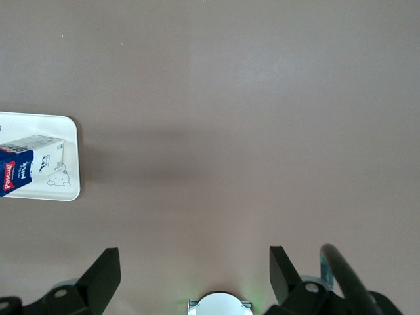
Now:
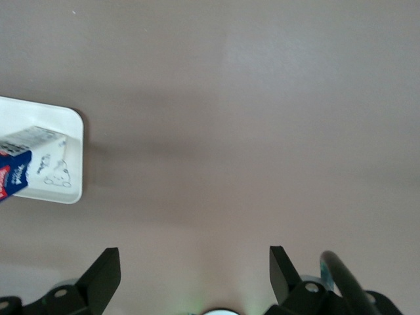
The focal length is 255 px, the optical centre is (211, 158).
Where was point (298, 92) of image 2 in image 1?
[258, 80]
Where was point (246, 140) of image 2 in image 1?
[219, 127]
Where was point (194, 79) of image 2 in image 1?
[167, 79]
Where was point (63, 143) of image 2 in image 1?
[61, 146]
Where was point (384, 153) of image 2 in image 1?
[343, 127]
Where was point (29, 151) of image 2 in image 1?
[31, 151]
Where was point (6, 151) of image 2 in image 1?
[12, 150]
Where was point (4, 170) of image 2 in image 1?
[11, 165]
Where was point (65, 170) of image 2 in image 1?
[65, 171]
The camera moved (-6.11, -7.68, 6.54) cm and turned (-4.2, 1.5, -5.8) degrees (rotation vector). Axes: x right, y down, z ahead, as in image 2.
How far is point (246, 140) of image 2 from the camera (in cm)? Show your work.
In image 1: (219, 127)
Lens distortion: small
With the camera's turn undone = (219, 127) rotated by (4.2, -1.5, 5.8) degrees = (216, 109)
Disparity in y = 109 - 140 = -31 px
Pixels from centre = 109 - 158 = -49 px
Depth = (focal length * move down - pixels from centre * move ahead) / disparity = (255 * (-7.68) - (-49) * 6.54) / (-31) = (-1958.4 - (-320.46)) / (-31) = -1637.94 / (-31) = 52.8 cm
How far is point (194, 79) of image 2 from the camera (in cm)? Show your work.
In image 1: (167, 79)
Lens distortion: small
With the camera's turn undone = (167, 79) rotated by (4.2, -1.5, 5.8) degrees = (168, 53)
Disparity in x = 168 - 194 = -26 px
Pixels from centre = 168 - 211 = -43 px
Depth = (focal length * move right - pixels from centre * move ahead) / disparity = (255 * (-6.11) - (-43) * 6.54) / (-26) = (-1558.05 - (-281.22)) / (-26) = -1276.83 / (-26) = 49.1 cm
